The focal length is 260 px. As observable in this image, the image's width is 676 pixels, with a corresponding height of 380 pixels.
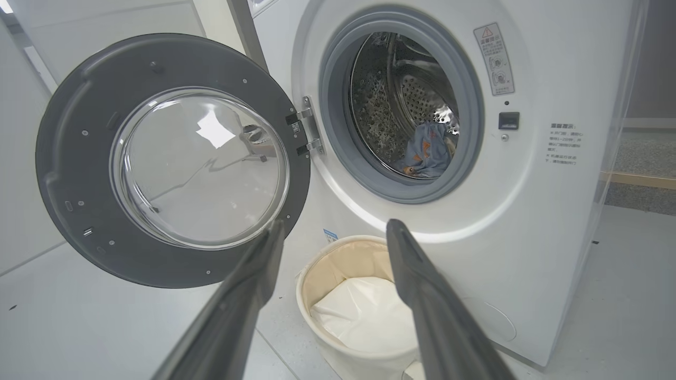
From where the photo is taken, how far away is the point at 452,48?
317 millimetres

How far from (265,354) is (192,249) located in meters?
0.340

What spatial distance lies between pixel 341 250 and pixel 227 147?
13.36 inches

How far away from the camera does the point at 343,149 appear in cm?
58.1

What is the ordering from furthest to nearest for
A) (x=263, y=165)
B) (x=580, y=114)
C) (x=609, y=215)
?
(x=609, y=215) > (x=263, y=165) > (x=580, y=114)

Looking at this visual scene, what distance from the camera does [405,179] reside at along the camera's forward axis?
1.791ft

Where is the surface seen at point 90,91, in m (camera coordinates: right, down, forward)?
(-0.342, -0.134, 0.352)

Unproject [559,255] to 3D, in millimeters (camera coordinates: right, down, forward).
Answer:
(289, 89, 326)

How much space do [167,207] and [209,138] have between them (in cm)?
14.0

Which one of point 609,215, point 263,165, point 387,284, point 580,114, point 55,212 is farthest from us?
point 609,215

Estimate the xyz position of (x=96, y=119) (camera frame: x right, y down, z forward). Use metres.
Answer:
(-0.342, -0.098, 0.363)

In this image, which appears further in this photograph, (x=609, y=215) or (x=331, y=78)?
(x=609, y=215)

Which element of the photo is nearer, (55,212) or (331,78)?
(55,212)

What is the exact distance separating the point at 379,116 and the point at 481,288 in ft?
1.397

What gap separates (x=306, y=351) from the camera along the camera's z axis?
1.994 feet

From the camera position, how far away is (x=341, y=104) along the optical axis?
1.832ft

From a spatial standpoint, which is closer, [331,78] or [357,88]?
[331,78]

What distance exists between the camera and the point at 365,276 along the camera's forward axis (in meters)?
0.649

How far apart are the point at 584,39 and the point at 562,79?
0.037m

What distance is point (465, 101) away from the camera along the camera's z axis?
0.334 metres

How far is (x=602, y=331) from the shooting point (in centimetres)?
48.2

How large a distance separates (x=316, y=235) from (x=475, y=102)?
0.786 m

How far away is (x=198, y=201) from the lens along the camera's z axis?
477 mm
